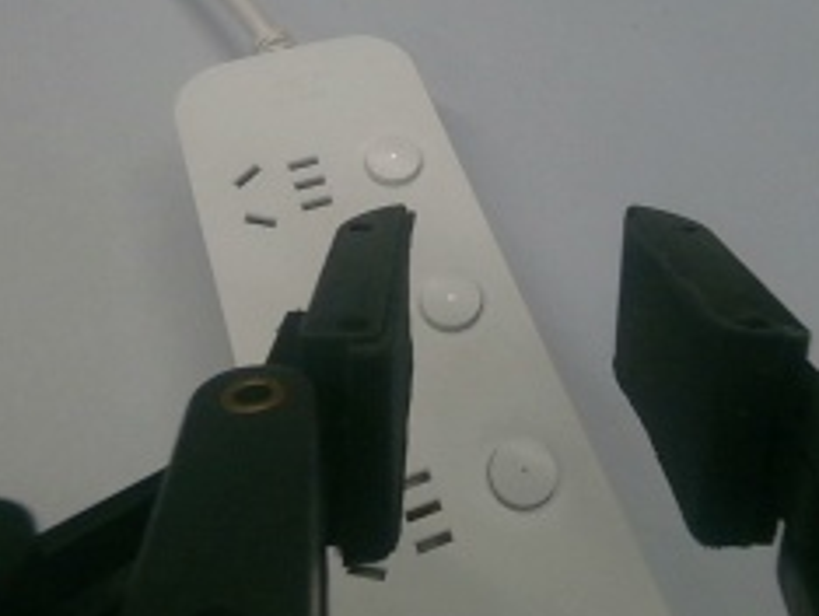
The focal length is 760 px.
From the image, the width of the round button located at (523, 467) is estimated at 1.4 centimetres.
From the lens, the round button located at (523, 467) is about 15.6 centimetres away.
